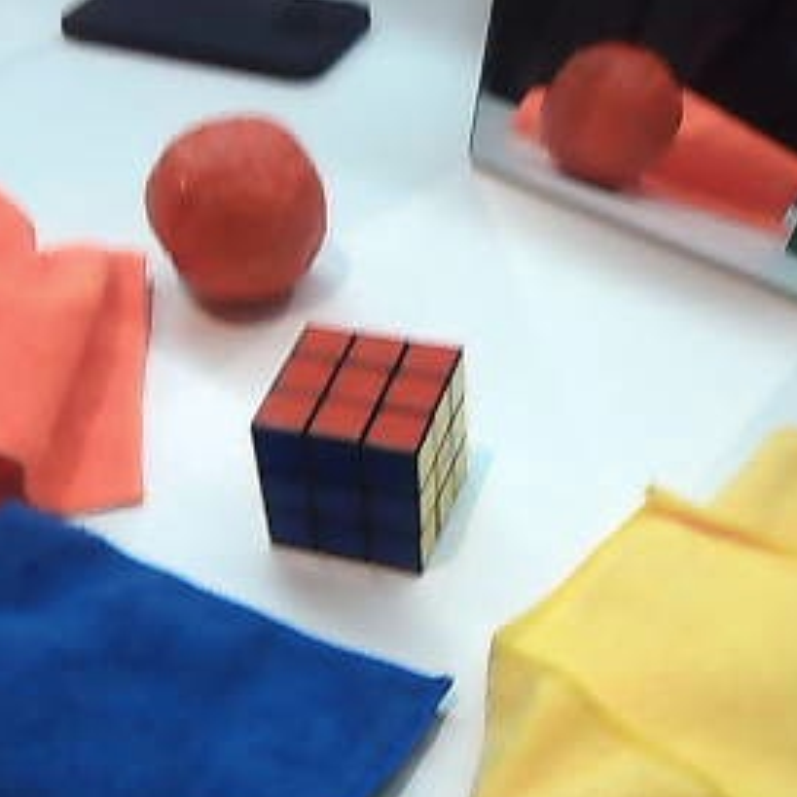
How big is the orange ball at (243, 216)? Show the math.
Actual size ≈ 7.3 cm
Edge pixels: (198, 126), (283, 296)
Size in pixels = √((283 - 198)² + (296 - 126)²) = 190 px
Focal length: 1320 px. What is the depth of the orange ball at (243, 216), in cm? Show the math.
Depth = focal length · actual size / size in pixels = 1320 · 7.3 / 190 = 50.7 cm
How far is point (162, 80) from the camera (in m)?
0.705
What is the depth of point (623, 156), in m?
0.574
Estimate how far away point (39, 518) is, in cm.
44.3
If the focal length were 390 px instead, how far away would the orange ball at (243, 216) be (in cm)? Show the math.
Depth = focal length · actual size / size in pixels = 390 · 7.3 / 190 = 15.0 cm
